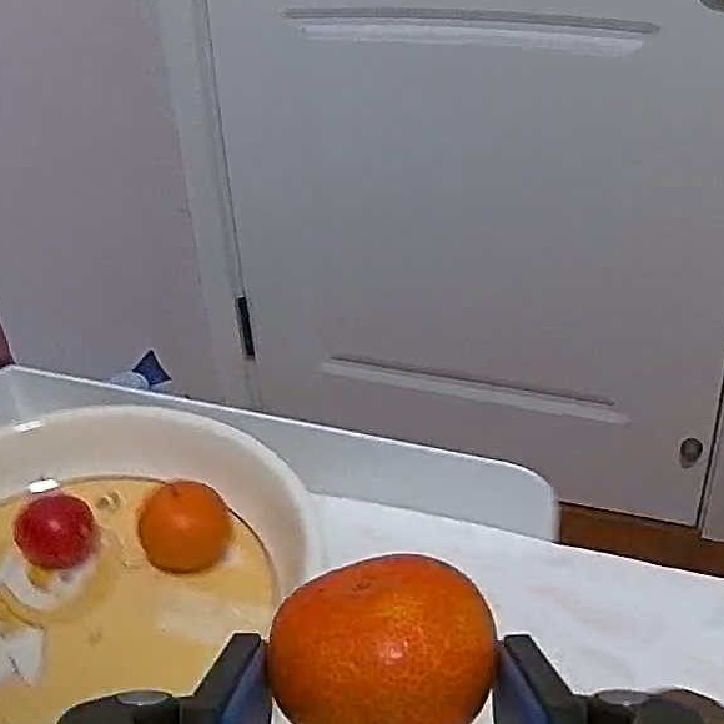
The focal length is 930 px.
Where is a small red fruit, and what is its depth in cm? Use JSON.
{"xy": [54, 527], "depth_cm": 35.6}
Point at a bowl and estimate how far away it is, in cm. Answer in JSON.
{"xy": [288, 493], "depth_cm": 35.7}
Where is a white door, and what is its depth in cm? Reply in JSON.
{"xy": [476, 81], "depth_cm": 113.9}
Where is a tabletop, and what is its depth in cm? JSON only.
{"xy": [675, 631], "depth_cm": 33.1}
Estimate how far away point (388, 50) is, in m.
1.158
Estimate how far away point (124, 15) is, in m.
1.140
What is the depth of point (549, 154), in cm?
116.4
